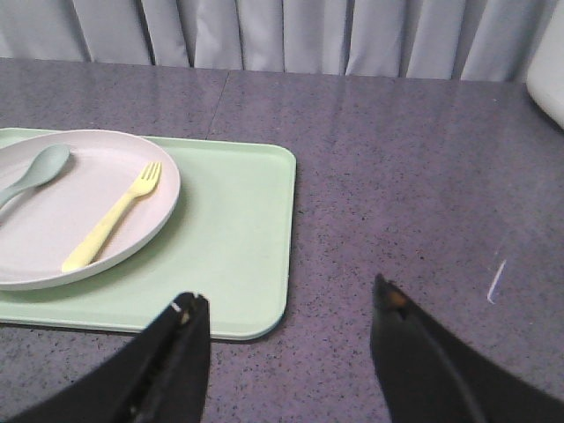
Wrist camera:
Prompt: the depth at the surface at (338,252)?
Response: 40.6 cm or so.

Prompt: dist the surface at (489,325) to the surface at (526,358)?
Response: About 3.3 cm, straight-line.

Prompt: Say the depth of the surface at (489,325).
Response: Estimated at 35.0 cm.

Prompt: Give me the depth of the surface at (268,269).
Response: The surface at (268,269) sits about 38.5 cm away.

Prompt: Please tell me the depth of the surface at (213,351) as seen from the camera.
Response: 32.5 cm or so.

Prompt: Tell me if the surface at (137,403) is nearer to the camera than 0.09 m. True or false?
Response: True.

